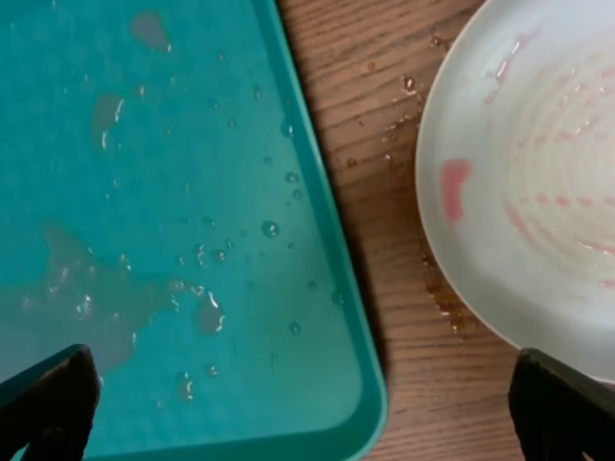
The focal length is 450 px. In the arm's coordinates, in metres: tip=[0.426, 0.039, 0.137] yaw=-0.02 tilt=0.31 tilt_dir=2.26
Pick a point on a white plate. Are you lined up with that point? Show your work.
White plate: at (585, 148)
Spot straight below the gripper: (358, 224)
Gap right in the picture ≈ 0.097 m
Gap up in the picture ≈ 0.042 m
Picture right, in the arm's axes = (cos(yaw), sin(yaw)) = (cos(-0.02), sin(-0.02)) = (1.000, -0.020)
Picture up, in the arm's axes = (-sin(yaw), cos(yaw)) = (0.020, 1.000)
Move = gap right × picture right + gap up × picture up = 0.097 × (1.000, -0.020) + 0.042 × (0.020, 1.000) = (0.098, 0.040) m
Target = tip + move = (0.426, 0.039) + (0.098, 0.040) = (0.524, 0.079) m
Distance to move = √(0.098² + 0.040²) = 0.106 m
Lined up (within 0.02 m)? 0.106 ≥ 0.02, so no
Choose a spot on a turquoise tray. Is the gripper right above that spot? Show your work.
Turquoise tray: at (99, 208)
Spot straight below the gripper: (358, 224)
Gap right in the picture ≈ -0.150 m
Gap up in the picture ≈ 0.001 m
Picture right, in the arm's axes = (cos(yaw), sin(yaw)) = (cos(-0.02), sin(-0.02)) = (1.000, -0.020)
Picture up, in the arm's axes = (-sin(yaw), cos(yaw)) = (0.020, 1.000)
Move = gap right × picture right + gap up × picture up = -0.150 × (1.000, -0.020) + 0.001 × (0.020, 1.000) = (-0.150, 0.004) m
Target = tip + move = (0.426, 0.039) + (-0.150, 0.004) = (0.276, 0.043) m
Distance to move = √((-0.150)² + 0.004²) = 0.150 m
Lined up (within 0.02 m)? 0.150 ≥ 0.02, so no
